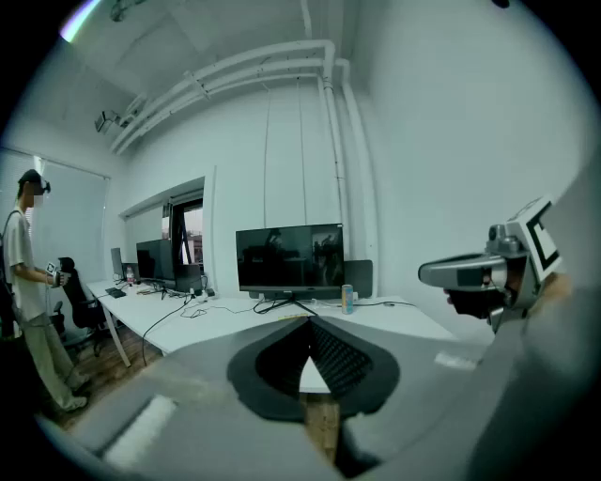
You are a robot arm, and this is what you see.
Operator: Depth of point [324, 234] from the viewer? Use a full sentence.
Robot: Seen from the camera, point [324, 234] lies at a depth of 72 cm.
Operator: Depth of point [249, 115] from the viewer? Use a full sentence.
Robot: Seen from the camera, point [249, 115] lies at a depth of 102 cm.
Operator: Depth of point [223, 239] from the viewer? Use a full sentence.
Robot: Seen from the camera, point [223, 239] lies at a depth of 103 cm.
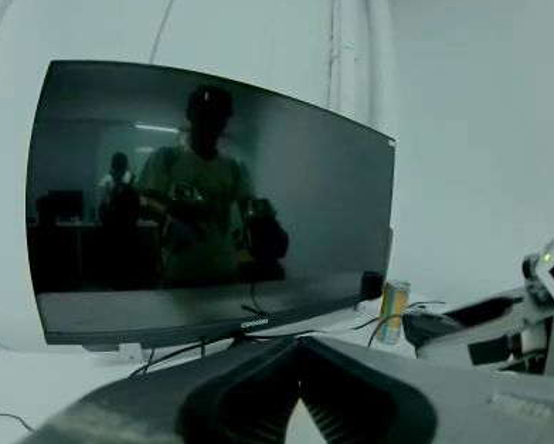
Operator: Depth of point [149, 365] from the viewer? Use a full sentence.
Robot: Seen from the camera, point [149, 365] lies at a depth of 30 cm.
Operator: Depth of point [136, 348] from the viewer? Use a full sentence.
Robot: Seen from the camera, point [136, 348] lies at a depth of 32 cm.
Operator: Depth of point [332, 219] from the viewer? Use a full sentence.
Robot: Seen from the camera, point [332, 219] lies at a depth of 36 cm.
